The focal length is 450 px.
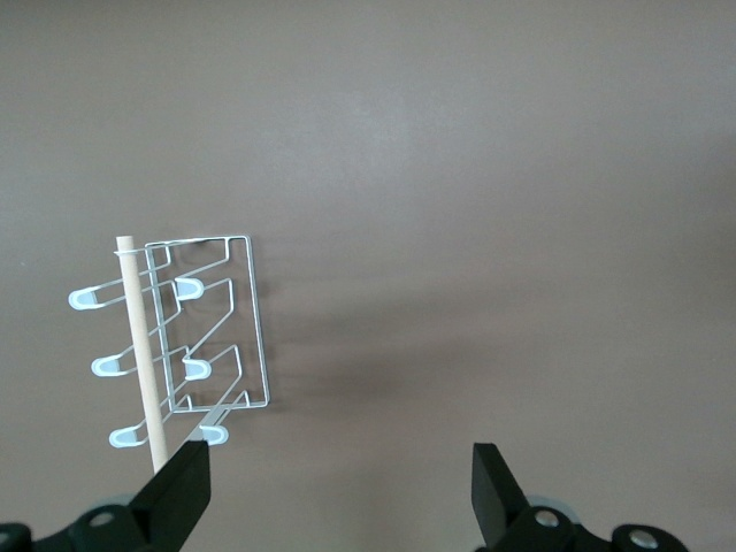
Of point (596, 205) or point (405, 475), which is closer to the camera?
point (596, 205)

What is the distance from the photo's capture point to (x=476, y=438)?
0.60 m

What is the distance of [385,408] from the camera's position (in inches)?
23.56

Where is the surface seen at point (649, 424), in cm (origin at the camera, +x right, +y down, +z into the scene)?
(37.4, 19.4, 59.6)

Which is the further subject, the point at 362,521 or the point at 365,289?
the point at 362,521

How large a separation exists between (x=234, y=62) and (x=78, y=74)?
190 millimetres

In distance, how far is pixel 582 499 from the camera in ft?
2.02

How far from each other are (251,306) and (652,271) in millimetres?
515

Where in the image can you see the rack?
(190, 346)

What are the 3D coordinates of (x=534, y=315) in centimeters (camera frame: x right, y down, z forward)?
(20.9, 4.5, 57.3)

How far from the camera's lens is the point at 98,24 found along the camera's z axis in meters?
0.52

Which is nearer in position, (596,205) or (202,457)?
(202,457)

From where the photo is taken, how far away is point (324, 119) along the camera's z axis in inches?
21.16

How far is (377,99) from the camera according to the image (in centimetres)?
53.3

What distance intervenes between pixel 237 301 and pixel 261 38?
0.32 m

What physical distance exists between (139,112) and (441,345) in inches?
18.71

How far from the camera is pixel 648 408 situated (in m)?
0.59

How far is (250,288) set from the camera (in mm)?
574
